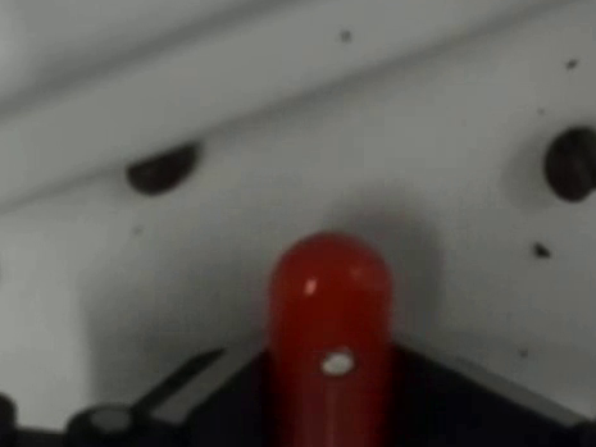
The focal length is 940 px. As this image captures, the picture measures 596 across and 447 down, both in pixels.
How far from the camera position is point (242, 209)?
0.146 m

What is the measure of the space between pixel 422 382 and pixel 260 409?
0.102 feet

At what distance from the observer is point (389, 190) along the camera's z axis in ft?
0.487

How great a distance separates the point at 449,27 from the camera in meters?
0.115

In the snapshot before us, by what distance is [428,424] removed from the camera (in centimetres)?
14.5

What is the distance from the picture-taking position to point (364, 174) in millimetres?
147

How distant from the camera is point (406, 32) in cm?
11.5

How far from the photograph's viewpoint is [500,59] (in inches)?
5.62

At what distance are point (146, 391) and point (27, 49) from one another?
61 millimetres

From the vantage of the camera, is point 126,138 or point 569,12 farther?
point 569,12

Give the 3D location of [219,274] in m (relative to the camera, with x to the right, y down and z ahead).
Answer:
(-0.013, 0.008, 0.150)

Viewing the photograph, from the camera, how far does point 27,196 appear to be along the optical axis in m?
0.116

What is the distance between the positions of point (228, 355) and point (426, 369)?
0.098 feet

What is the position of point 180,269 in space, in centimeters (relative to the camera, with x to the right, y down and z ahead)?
(-1.9, 0.7, 14.8)

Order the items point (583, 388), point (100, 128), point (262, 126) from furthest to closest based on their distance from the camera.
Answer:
point (583, 388) > point (262, 126) > point (100, 128)

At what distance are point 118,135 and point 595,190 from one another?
0.077m

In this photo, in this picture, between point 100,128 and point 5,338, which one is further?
point 5,338

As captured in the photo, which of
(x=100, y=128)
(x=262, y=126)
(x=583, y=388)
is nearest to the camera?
(x=100, y=128)

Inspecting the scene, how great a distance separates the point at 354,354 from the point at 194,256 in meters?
0.029

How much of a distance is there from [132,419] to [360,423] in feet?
0.136

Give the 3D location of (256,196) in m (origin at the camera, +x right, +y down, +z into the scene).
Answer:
(-0.006, -0.004, 0.145)

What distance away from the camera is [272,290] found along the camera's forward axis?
14.4 centimetres

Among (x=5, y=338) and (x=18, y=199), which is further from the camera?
(x=5, y=338)
